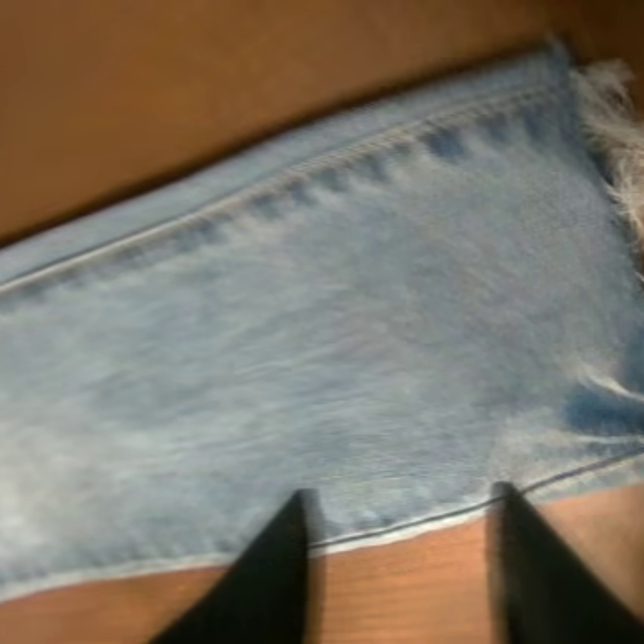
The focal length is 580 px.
Is the denim located at (347, 321) located at the right of the gripper, in this picture? (yes/no)
No

How far is the denim located at (347, 321) beyond where the jaws currently end, along the gripper axis? Give it in cm.
8.6

